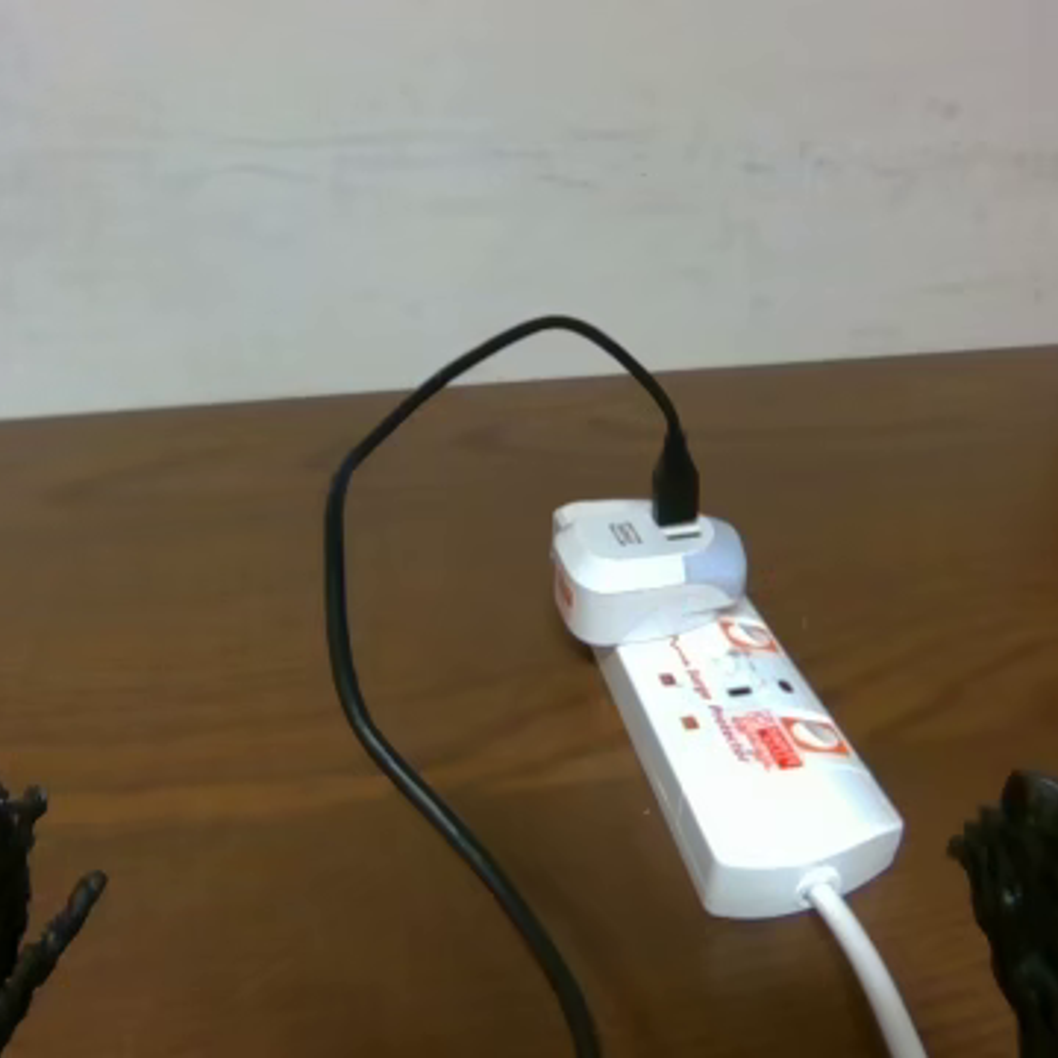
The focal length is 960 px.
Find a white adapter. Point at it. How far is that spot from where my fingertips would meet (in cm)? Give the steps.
Where the fingertips would meet: at (483, 874), depth ≈ 9.5 cm
White adapter: at (648, 574), depth ≈ 34.3 cm
Forward = object depth - fingertip depth = 34.3 - 9.5 = 24.8 cm
Right of the fingertips ≈ 5.9 cm
Down from the fingertips ≈ -1.7 cm
Straight-line distance = sqrt(forward^2 + right^2 + down^2) = sqrt(24.8^2 + 5.9^2 + (-1.7)^2) = 25.5 cm
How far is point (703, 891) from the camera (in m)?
0.278
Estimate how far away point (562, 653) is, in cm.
38.3
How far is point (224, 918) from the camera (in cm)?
28.0
